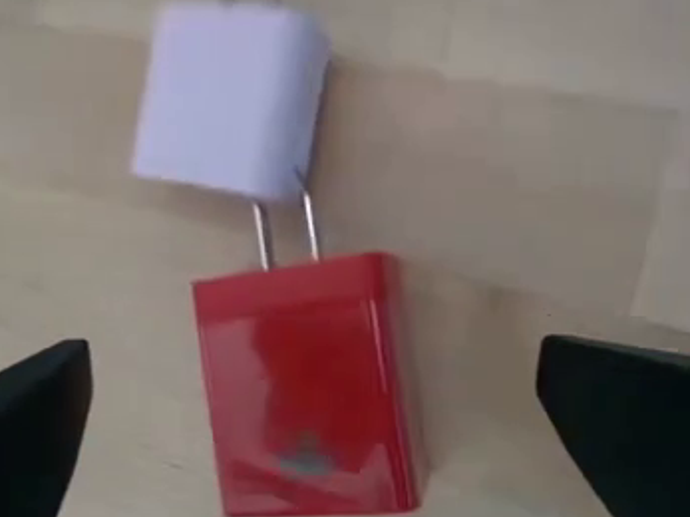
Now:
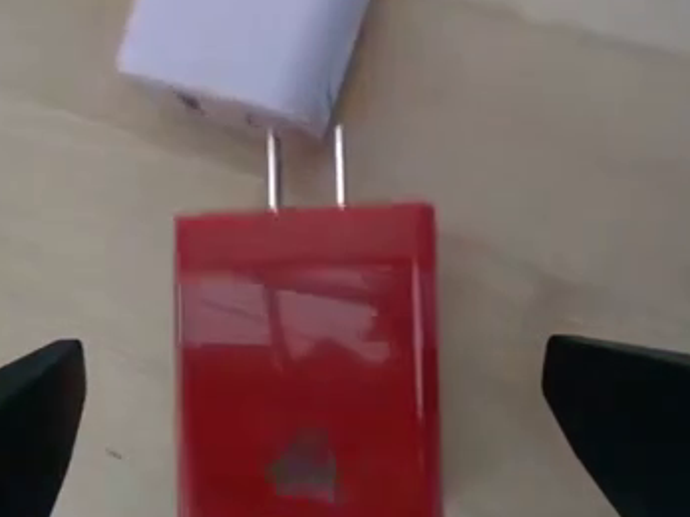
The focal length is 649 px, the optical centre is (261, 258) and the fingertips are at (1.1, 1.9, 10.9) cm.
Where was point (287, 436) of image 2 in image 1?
[293, 437]
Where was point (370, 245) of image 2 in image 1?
[339, 289]
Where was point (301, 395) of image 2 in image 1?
[301, 405]
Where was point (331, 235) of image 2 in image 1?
[309, 284]
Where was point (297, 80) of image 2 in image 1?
[266, 166]
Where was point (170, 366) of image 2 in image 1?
[202, 393]
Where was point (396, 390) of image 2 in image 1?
[370, 395]
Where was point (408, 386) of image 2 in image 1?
[378, 392]
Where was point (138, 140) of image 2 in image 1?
[154, 215]
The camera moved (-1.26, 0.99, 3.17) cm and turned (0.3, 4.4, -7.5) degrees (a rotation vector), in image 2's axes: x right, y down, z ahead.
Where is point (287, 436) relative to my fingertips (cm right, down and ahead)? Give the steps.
Match in image 1: (293, 437)
Lens distortion: small
With the camera's turn undone = (293, 437) rotated by (-0.3, -4.4, 7.5) degrees = (219, 440)
Parallax in x = 219 - 287 = -68 px
Pixels from centre = 219 - 261 = -42 px
Depth = (focal length * move right - pixels from centre * move ahead) / parallax = (649 * (-1.26) - (-42) * 3.17) / (-68) = (-817.74 - (-133.14)) / (-68) = -684.6 / (-68) = 10.1 cm
Right of the camera = (x - centre x) * depth / focal length = (287 - 261) * 10.1 / 649 = 0.4 cm
Down from the camera = (y - centre y) * depth / focal length = (436 - 258) * 10.1 / 649 = 2.8 cm
Offset = (right, down, depth) - fingertips = (0.4, 2.8, 10.1) - (1.1, 1.9, 10.9) = (-0.7, 0.9, -0.8) cm
Is that point where the fingertips would close? yes
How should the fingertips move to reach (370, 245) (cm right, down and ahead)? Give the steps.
Match in image 1: (339, 289)
Lens distortion: small
With the camera's turn undone = (339, 289) rotated by (-0.3, -4.4, 7.5) degrees = (284, 299)
Parallax in x = 284 - 370 = -86 px
Pixels from centre = 284 - 261 = 23 px
Depth = (focal length * move right - pixels from centre * move ahead) / parallax = (649 * (-1.26) - 23 * 3.17) / (-86) = (-817.74 - 72.91) / (-86) = -890.65 / (-86) = 10.4 cm
Right of the camera = (x - centre x) * depth / focal length = (370 - 261) * 10.4 / 649 = 1.7 cm
Down from the camera = (y - centre y) * depth / focal length = (245 - 258) * 10.4 / 649 = -0.2 cm
Offset = (right, down, depth) - fingertips = (1.7, -0.2, 10.4) - (1.1, 1.9, 10.9) = (0.6, -2.1, -0.5) cm
Is that point where the fingertips would close? no
